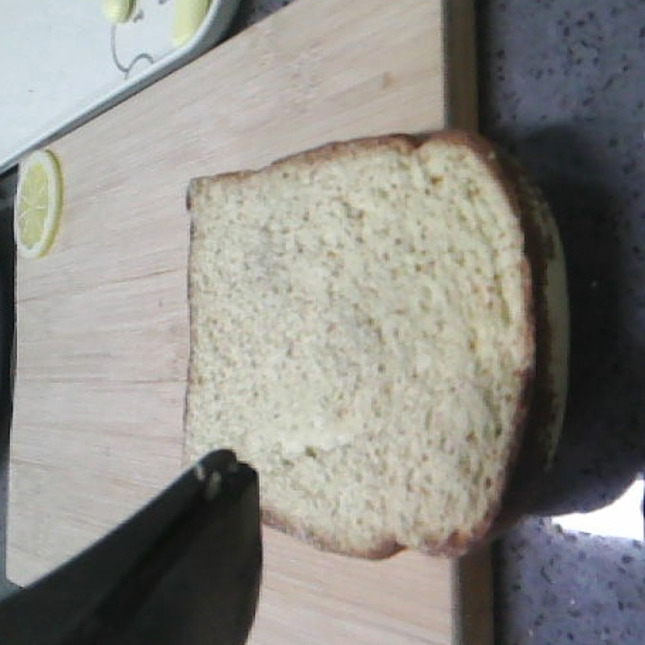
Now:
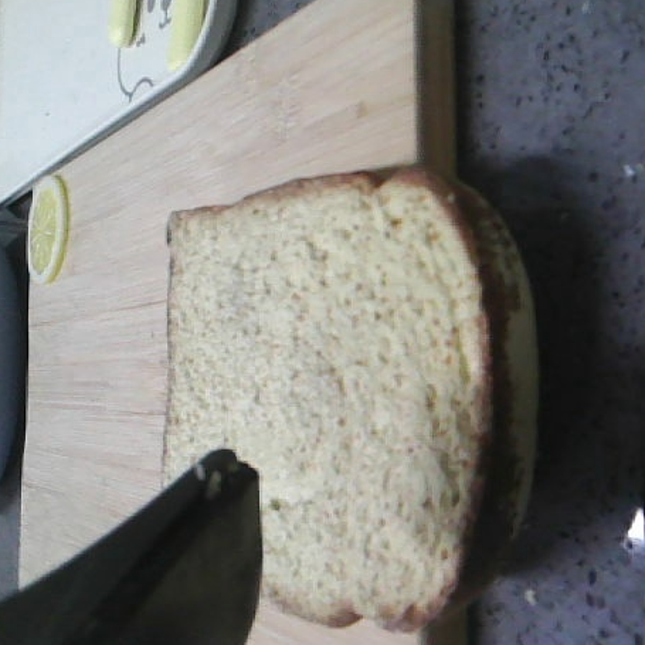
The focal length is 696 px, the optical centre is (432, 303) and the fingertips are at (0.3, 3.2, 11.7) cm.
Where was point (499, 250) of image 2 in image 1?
[536, 204]
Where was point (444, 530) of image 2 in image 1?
[488, 460]
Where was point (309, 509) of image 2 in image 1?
[348, 452]
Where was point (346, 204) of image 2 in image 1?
[383, 165]
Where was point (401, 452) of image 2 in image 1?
[444, 392]
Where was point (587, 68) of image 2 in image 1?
[606, 43]
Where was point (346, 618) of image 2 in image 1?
[387, 550]
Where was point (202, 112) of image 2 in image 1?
[213, 85]
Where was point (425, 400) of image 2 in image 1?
[467, 343]
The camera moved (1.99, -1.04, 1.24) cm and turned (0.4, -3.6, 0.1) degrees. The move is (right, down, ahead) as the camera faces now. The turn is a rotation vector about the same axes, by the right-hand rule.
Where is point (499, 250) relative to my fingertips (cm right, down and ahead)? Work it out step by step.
In image 1: (536, 204)
Lens distortion: small
Corrected for the turn = (536, 204) rotated by (-0.4, 3.6, -0.1) degrees = (581, 208)
Disparity in x = 581 - 499 = 82 px
Pixels from centre = 581 - 432 = 149 px
Depth = (focal length × move right - pixels from centre × move ahead) / disparity = (696 × 1.99 - 149 × 1.24) / 82 = (1385.04 - 184.76) / 82 = 1200.28 / 82 = 14.6 cm
Right of the camera = (x - centre x) × depth / focal length = (499 - 432) × 14.6 / 696 = 1.4 cm
Down from the camera = (y - centre y) × depth / focal length = (250 - 303) × 14.6 / 696 = -1.1 cm
From the fingertips = (right, down, depth) - fingertips = (1.4, -1.1, 14.6) - (0.3, 3.2, 11.7) = (1.1, -4.3, 2.9) cm
Between the fingers? no
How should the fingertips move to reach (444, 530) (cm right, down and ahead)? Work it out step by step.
In image 1: (488, 460)
Lens distortion: small
Corrected for the turn = (488, 460) rotated by (-0.4, 3.6, -0.1) degrees = (533, 466)
Disparity in x = 533 - 444 = 89 px
Pixels from centre = 533 - 432 = 101 px
Depth = (focal length × move right - pixels from centre × move ahead) / disparity = (696 × 1.99 - 101 × 1.24) / 89 = (1385.04 - 125.24) / 89 = 1259.8 / 89 = 14.2 cm
Right of the camera = (x - centre x) × depth / focal length = (444 - 432) × 14.2 / 696 = 0.2 cm
Down from the camera = (y - centre y) × depth / focal length = (530 - 303) × 14.2 / 696 = 4.6 cm
From the fingertips = (right, down, depth) - fingertips = (0.2, 4.6, 14.2) - (0.3, 3.2, 11.7) = (-0.1, 1.4, 2.5) cm
Between the fingers? no
